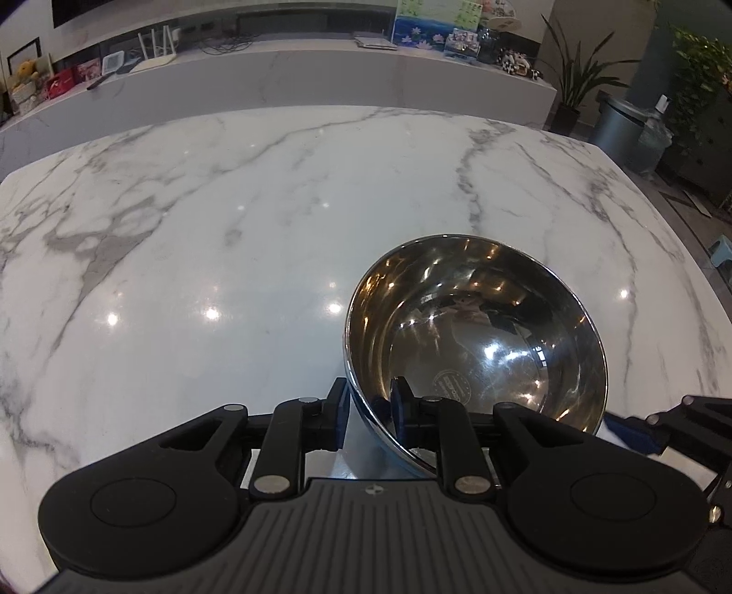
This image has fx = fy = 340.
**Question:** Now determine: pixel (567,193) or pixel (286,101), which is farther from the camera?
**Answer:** pixel (286,101)

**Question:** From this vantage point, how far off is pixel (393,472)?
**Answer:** approximately 0.165 m

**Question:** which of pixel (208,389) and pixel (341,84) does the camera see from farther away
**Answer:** pixel (341,84)

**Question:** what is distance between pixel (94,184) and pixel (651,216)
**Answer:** approximately 0.774 m

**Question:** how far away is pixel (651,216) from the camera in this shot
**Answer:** approximately 0.392 m

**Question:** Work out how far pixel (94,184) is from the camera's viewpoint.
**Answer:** approximately 0.282 m

